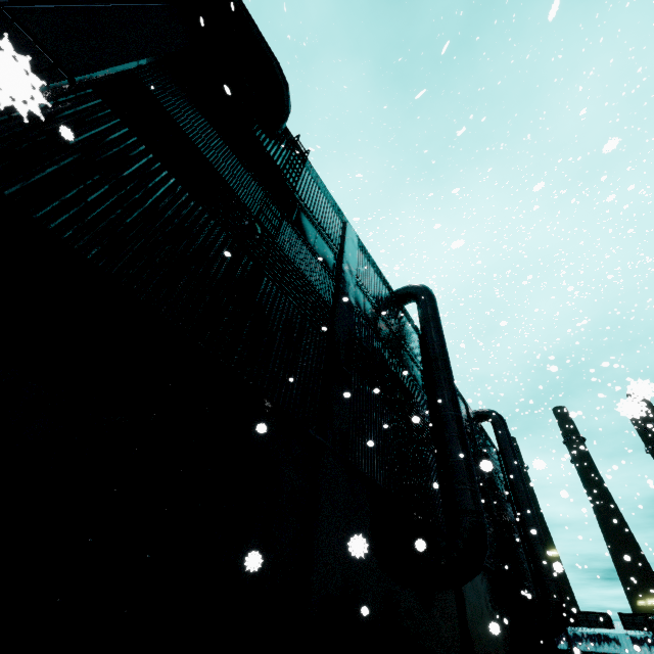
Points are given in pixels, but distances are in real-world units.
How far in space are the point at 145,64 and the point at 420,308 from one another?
12930 millimetres

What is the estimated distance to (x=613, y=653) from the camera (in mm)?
43250

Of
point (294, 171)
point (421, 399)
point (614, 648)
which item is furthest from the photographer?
point (614, 648)

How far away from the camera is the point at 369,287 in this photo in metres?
14.1

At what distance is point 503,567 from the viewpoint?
53.5 ft

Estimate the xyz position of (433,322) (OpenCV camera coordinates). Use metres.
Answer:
(4.77, -0.21, 14.60)

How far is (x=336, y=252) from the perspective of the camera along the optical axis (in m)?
12.3

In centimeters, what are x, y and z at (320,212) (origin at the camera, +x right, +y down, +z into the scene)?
(-25, -432, 1229)

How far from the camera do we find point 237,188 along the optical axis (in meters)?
8.02

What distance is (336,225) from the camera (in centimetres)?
1334

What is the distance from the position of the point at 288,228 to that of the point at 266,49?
4.95 m

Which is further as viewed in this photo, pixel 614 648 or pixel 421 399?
pixel 614 648

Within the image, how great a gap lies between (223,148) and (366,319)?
721 cm

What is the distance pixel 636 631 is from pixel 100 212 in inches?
3194

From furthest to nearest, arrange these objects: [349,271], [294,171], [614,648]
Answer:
[614,648] > [349,271] > [294,171]

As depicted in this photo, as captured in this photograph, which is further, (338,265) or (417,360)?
(417,360)

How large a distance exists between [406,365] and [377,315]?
286 cm

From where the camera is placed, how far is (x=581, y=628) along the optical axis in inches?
2012

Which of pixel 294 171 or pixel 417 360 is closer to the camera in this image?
pixel 294 171

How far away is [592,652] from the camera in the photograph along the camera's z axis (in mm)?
44281

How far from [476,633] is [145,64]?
1739 centimetres

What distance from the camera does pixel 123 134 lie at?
5586 mm

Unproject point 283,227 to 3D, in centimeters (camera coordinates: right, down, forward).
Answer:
(-124, -285, 935)
